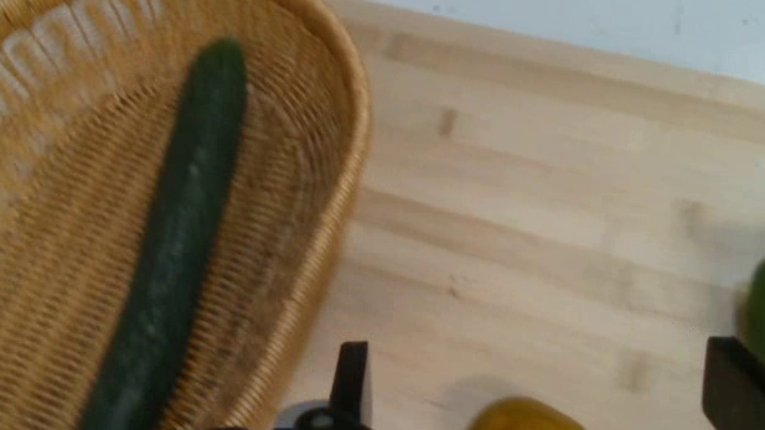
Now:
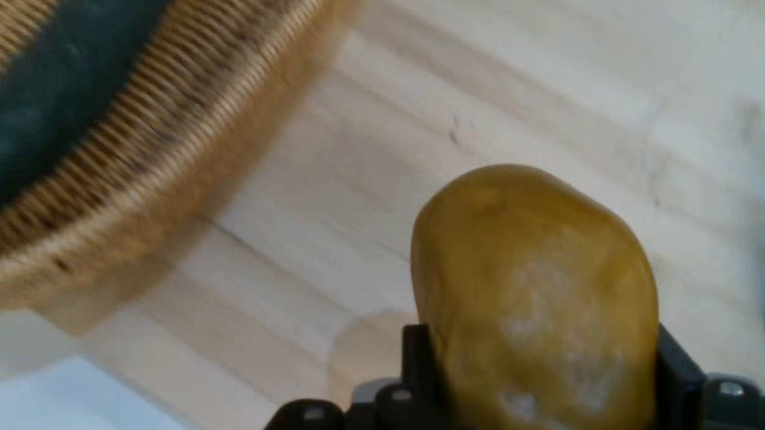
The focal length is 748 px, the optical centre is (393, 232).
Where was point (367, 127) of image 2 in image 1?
[383, 301]
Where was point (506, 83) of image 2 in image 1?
[485, 235]
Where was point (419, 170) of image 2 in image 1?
[433, 328]
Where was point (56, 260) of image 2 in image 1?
out of view
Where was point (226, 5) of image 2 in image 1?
[248, 230]
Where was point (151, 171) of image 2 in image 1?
[234, 415]
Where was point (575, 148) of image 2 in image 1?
[554, 277]
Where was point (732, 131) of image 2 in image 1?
[678, 232]
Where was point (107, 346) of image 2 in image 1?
out of view
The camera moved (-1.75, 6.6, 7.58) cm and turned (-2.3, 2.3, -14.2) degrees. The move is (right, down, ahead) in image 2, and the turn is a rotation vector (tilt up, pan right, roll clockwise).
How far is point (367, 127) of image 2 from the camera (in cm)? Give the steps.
Match in image 1: (383, 301)
Lens distortion: small
With the camera's turn undone = (383, 301) rotated by (2.3, -2.3, 14.2) degrees = (340, 263)
Disparity in y = 263 - 127 = 136 px
Pixels from centre = 263 - 232 = 31 px
Depth = (focal length * move down - pixels from centre * move ahead) / disparity = (748 * 6.6 - 31 * 7.58) / 136 = (4936.8 - 234.98) / 136 = 4701.82 / 136 = 34.6 cm
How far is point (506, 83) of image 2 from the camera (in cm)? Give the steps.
Match in image 1: (485, 235)
Lens distortion: small
With the camera's turn undone = (485, 235) rotated by (2.3, -2.3, 14.2) degrees = (455, 224)
Disparity in y = 224 - 83 = 141 px
Pixels from centre = 224 - 232 = -8 px
Depth = (focal length * move down - pixels from centre * move ahead) / disparity = (748 * 6.6 - (-8) * 7.58) / 141 = (4936.8 - (-60.64)) / 141 = 4997.44 / 141 = 35.4 cm
